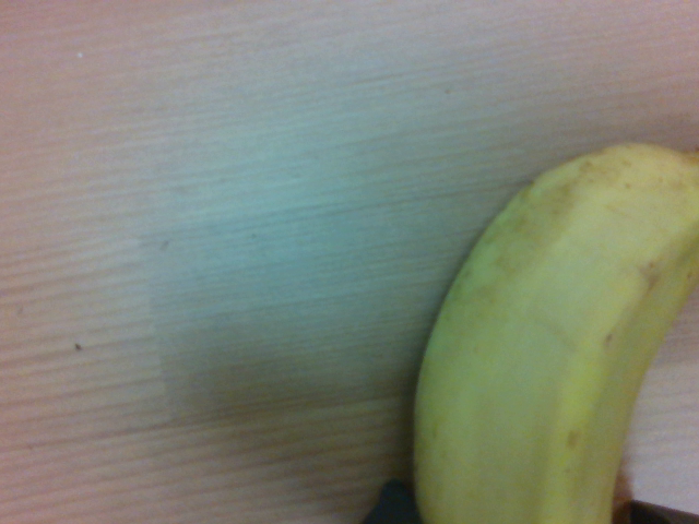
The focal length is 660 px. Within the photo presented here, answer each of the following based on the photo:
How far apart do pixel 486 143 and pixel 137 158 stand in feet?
0.205

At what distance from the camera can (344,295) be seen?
0.120m

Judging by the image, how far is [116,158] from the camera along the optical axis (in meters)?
0.118

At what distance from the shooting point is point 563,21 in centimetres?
11.8

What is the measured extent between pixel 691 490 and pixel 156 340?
100mm

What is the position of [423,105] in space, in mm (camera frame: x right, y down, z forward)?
(13, -28, 118)

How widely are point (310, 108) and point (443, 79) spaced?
0.080 feet

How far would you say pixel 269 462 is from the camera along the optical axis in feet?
0.396

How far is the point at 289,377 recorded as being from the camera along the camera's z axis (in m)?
0.120

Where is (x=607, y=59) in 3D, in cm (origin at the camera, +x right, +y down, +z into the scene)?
(4.6, -3.6, 11.9)

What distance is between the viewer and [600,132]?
4.67 inches

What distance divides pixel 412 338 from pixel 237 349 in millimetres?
32

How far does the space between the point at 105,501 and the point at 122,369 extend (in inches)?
0.95

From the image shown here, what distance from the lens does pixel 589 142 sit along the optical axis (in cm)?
11.9

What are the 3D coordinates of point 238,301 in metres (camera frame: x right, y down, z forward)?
(-0.020, 0.007, 0.119)

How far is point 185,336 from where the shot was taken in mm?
120

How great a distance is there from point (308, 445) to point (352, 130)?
2.27 inches

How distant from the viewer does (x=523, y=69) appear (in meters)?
0.118
